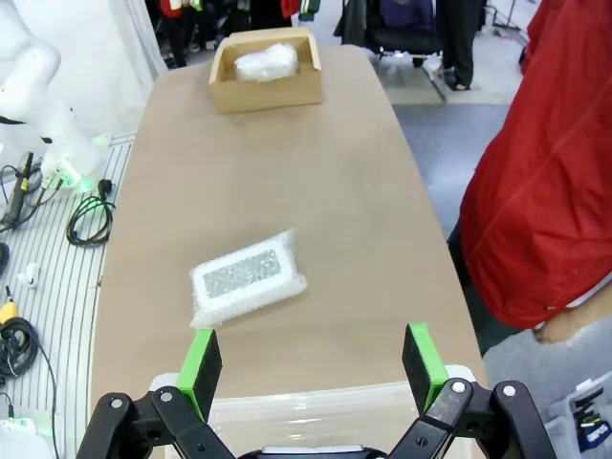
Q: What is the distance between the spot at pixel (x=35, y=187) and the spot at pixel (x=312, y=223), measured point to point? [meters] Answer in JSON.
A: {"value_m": 0.898}
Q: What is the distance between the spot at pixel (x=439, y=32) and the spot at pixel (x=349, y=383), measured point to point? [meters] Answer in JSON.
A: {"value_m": 2.376}
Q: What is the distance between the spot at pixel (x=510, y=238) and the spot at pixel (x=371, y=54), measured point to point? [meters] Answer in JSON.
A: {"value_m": 2.409}
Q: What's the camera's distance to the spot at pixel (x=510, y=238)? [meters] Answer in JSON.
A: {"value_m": 0.536}
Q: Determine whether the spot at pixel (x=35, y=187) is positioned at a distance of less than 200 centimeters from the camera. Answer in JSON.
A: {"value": true}
